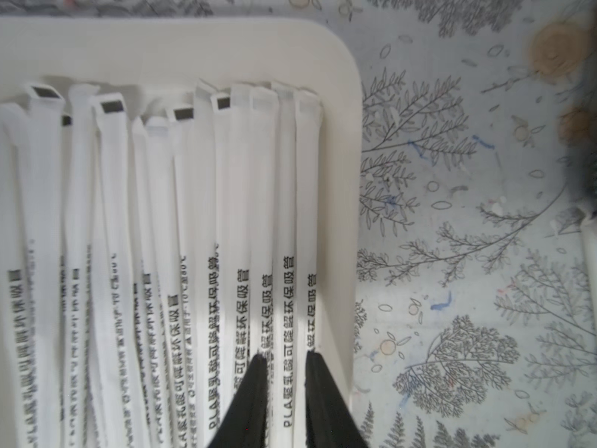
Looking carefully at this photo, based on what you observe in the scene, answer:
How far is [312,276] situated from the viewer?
0.134 m

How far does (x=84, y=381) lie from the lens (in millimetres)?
125

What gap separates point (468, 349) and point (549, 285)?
0.057m

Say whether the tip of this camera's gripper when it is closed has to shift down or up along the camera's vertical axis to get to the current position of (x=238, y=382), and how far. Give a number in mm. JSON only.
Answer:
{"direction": "down", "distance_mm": 28}

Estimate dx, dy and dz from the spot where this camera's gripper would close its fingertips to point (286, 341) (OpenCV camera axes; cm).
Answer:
(-0.2, 0.8, 4.0)

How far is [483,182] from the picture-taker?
14.5cm

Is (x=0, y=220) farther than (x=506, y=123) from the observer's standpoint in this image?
No

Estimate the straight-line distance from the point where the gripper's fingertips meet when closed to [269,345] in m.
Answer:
0.041

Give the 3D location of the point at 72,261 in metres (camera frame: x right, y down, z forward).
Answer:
(-0.112, 0.017, 0.118)

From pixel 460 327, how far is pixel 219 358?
0.454 feet

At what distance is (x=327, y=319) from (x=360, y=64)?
0.420 ft

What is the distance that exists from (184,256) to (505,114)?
0.611 ft

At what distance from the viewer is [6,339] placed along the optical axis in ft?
0.392

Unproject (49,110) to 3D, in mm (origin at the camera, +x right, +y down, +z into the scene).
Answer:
(-116, -49, 110)

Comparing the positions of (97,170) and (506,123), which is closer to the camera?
(97,170)

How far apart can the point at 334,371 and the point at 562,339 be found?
0.138 meters

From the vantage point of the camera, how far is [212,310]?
5.13 inches

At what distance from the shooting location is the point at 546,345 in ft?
0.510

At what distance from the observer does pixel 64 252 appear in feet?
0.389

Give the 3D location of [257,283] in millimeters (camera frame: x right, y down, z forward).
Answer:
(-21, 28, 127)

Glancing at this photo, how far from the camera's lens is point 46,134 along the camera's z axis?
0.364 ft

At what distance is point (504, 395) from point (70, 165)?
0.266 m

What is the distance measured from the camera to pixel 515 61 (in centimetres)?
14.1

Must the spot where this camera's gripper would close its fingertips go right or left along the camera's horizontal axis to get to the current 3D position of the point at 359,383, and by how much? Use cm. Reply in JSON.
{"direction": "right", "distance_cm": 4.0}

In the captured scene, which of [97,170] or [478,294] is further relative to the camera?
[478,294]
